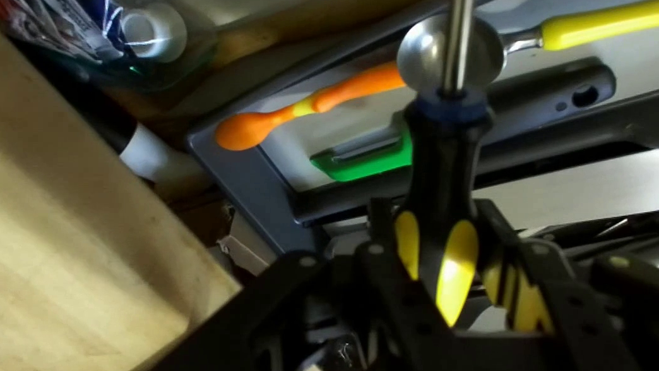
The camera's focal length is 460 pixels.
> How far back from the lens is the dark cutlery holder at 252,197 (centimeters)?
about 32.8 cm
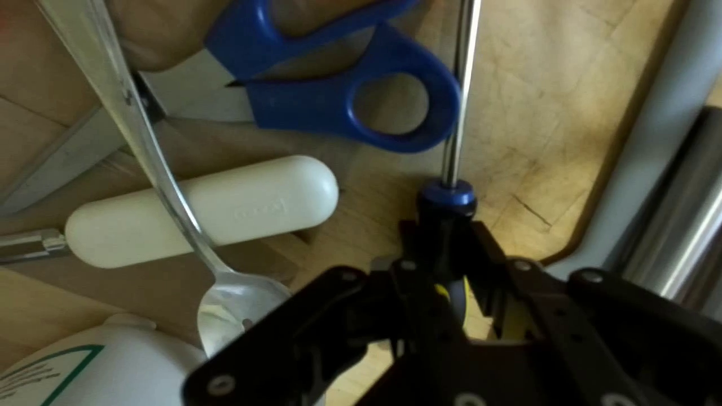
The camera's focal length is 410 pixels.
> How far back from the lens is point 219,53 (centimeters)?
about 13.7 cm
